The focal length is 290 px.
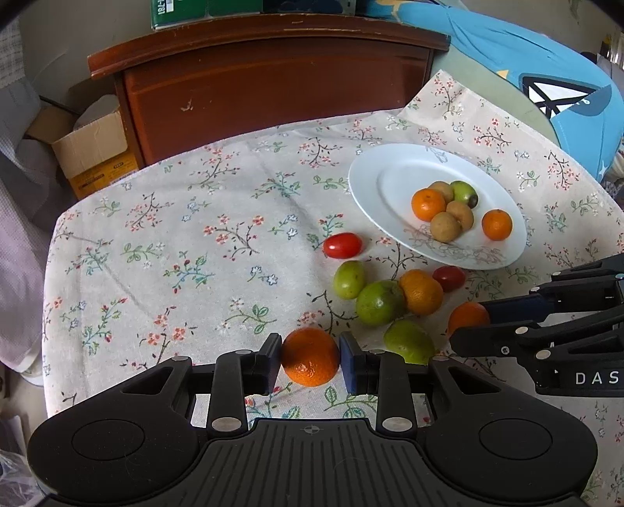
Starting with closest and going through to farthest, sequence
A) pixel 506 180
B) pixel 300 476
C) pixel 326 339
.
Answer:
1. pixel 300 476
2. pixel 326 339
3. pixel 506 180

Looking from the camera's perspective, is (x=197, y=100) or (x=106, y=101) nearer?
(x=197, y=100)

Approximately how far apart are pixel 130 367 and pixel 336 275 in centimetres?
16.1

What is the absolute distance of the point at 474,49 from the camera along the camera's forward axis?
0.29 meters

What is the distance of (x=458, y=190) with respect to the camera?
26.8cm

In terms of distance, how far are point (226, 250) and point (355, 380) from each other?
16.8 cm

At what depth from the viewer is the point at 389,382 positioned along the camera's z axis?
8.2 cm

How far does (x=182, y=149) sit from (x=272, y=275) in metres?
0.21

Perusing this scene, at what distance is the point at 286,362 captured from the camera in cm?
14.0

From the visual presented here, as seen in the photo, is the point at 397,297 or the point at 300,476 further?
the point at 397,297

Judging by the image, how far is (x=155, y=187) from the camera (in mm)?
284

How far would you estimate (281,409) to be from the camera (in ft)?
0.52

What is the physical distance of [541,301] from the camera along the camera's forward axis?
139 mm

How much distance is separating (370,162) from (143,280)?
0.854ft

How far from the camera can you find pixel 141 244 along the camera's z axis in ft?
0.77

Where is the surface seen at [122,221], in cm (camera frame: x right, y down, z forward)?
(-19.8, -5.0, 25.3)

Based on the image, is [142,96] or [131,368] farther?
[142,96]

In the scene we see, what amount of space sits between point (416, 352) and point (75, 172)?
510 millimetres

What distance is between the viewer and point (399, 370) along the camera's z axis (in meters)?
0.09

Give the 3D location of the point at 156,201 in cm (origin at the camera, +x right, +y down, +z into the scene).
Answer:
(-16.7, -7.3, 27.3)

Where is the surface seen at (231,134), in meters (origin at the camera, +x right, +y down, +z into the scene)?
(-0.102, -0.169, 0.327)

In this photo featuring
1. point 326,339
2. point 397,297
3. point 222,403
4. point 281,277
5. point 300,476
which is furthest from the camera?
point 281,277

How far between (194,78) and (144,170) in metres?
0.12
